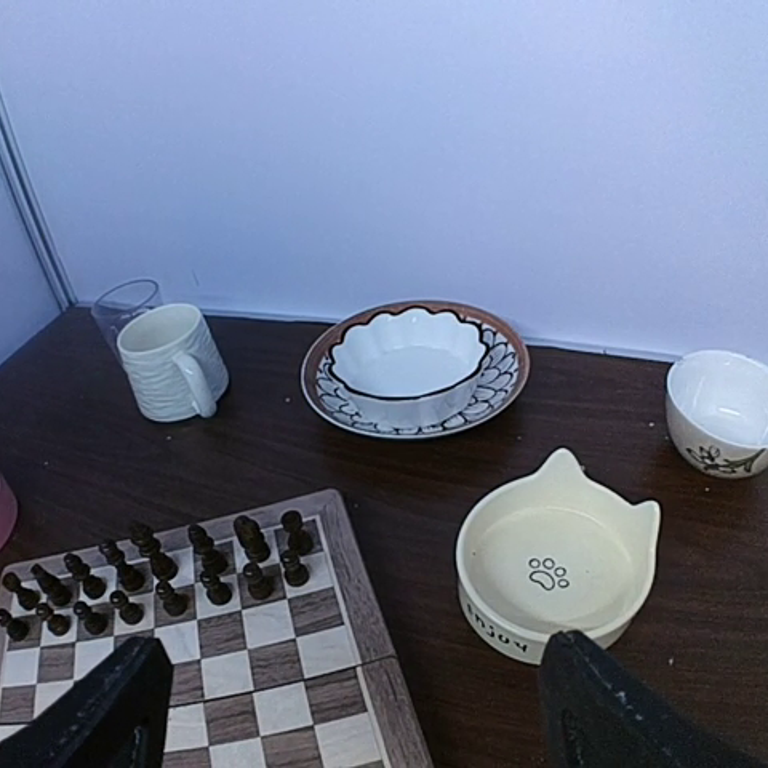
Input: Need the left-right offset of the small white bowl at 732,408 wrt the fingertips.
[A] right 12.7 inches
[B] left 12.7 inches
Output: [A] right 12.7 inches
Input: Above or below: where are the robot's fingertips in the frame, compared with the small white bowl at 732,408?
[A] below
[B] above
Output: [A] below
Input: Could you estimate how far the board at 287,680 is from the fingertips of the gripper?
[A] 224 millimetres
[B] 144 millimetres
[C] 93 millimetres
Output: [A] 224 millimetres
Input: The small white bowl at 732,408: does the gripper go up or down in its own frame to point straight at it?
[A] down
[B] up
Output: [A] down
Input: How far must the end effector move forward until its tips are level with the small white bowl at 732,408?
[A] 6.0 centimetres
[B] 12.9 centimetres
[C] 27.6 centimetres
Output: [C] 27.6 centimetres
